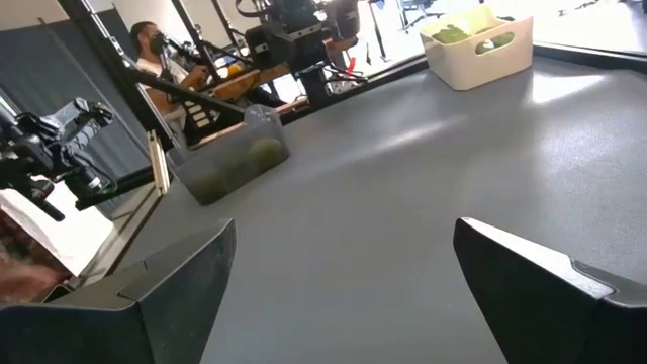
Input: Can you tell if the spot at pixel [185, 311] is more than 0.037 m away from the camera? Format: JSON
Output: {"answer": true}
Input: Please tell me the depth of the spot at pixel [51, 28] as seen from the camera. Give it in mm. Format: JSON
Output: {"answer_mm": 2941}
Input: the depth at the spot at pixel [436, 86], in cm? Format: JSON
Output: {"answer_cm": 60.6}
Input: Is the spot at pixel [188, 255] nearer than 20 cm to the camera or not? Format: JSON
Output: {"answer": true}
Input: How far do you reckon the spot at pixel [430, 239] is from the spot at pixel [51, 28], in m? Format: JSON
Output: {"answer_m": 3.936}
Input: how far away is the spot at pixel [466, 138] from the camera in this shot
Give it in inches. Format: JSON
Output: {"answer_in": 16.4}
